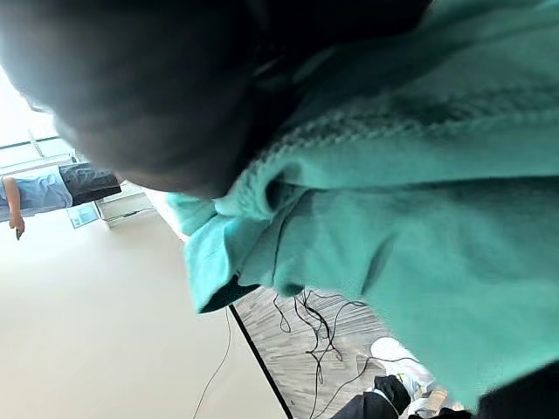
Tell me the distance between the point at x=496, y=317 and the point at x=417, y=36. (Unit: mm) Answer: 76mm
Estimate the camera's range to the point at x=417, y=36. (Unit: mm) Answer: 67mm
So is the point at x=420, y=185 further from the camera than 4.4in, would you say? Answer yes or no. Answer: no
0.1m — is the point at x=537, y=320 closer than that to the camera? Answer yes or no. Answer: yes
